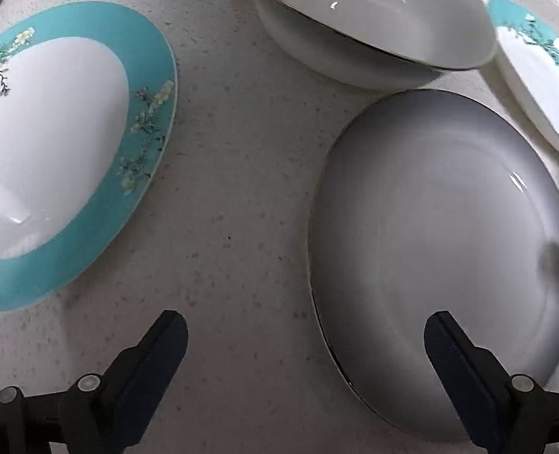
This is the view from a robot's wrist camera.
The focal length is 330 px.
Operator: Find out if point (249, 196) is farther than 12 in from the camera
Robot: No
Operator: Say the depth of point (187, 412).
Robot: 12.7 cm
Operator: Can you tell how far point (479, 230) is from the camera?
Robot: 17.1 cm
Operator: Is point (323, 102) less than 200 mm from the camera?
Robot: Yes
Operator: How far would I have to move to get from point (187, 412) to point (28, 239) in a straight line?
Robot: 11.4 cm
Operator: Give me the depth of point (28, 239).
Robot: 12.8 cm
